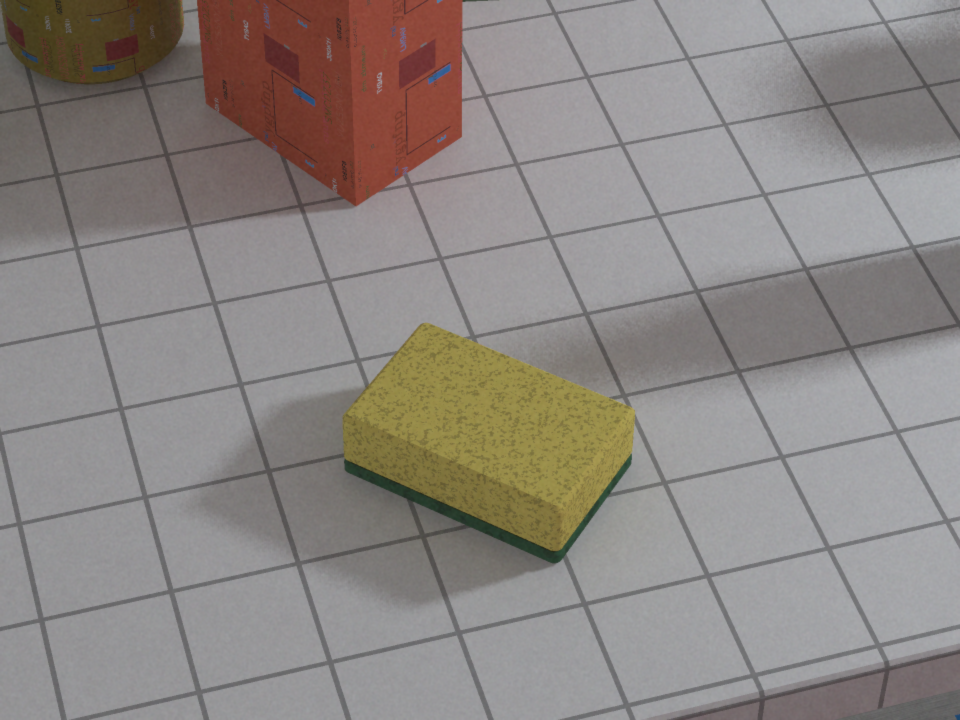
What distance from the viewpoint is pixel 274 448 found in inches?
38.85

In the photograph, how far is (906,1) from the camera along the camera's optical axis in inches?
46.65

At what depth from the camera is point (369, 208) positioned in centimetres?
108.3

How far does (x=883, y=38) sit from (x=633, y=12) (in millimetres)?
114

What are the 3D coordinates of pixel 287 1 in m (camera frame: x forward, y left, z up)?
(1.038, 0.077, 0.144)

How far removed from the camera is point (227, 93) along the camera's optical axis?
1.110 meters

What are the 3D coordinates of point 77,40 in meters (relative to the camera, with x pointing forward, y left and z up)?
(1.113, 0.174, 0.138)

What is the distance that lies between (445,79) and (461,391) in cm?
17.4

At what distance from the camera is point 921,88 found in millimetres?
1141

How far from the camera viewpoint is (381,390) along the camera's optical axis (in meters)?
0.966

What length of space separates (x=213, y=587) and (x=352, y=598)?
0.167 ft

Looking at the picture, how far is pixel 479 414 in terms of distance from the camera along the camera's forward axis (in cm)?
95.8

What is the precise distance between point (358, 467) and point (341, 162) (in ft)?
0.520

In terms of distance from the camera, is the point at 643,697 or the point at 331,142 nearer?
the point at 643,697

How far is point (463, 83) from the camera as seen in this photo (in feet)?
3.743

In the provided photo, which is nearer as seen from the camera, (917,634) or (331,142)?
(917,634)

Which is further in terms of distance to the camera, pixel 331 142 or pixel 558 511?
pixel 331 142

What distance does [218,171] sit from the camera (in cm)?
109.8

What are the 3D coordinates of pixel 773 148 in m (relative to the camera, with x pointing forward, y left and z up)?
(1.112, -0.126, 0.091)

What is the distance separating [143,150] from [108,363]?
0.128 meters

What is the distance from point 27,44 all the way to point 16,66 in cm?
2.4
